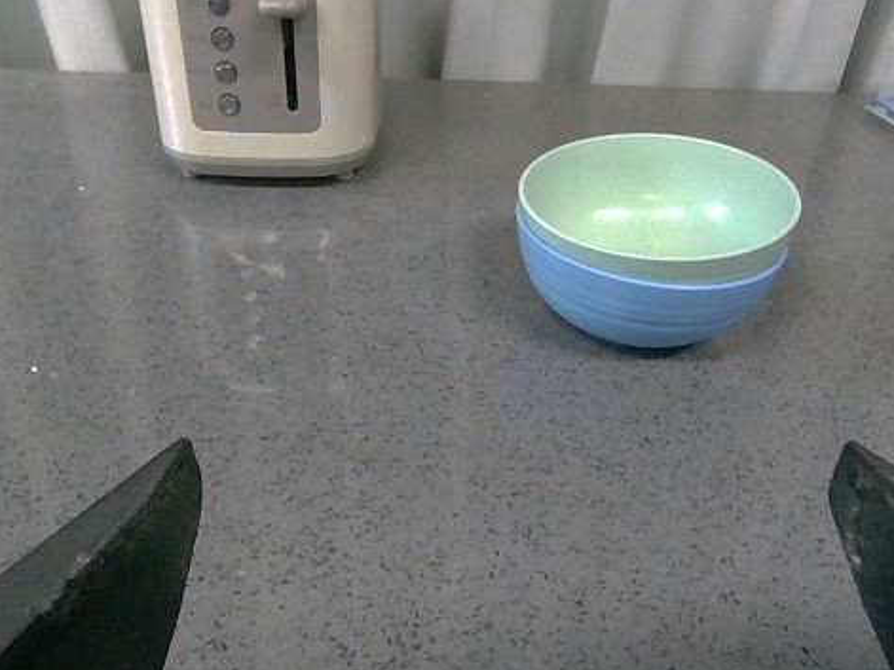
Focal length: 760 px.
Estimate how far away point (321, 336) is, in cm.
38.0
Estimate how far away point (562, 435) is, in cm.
32.5
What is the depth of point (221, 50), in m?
0.464
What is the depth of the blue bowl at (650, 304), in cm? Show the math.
Actual size ≈ 11.0 cm
Opposite edges: (526, 269), (755, 305)
Apparent size = √((755 − 526)² + (305 − 269)²) = 232 px
Distance = focal length × actual size / apparent size = 760 × 11.0 / 232 = 36.0 cm
